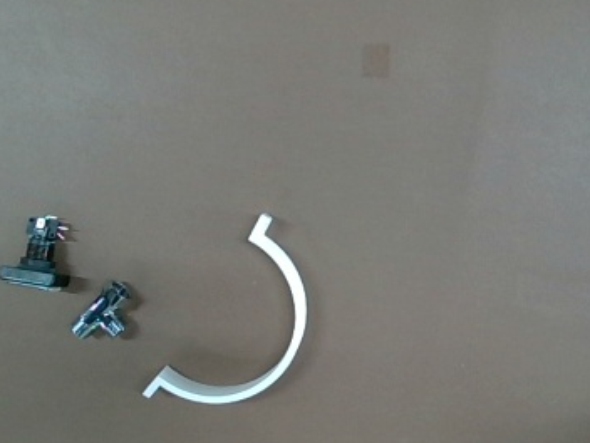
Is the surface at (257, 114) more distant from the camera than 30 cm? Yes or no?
Yes
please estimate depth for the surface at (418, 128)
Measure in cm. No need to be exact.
56 cm
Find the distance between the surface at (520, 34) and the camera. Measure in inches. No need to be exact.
22 in
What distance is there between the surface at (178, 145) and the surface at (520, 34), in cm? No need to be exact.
31 cm
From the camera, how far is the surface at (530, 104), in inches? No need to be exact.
22 in
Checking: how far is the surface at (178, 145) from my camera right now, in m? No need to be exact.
0.59 m
